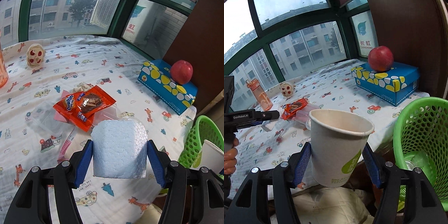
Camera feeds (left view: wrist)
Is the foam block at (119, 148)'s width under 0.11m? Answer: yes
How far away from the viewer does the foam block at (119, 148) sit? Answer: approx. 0.105m
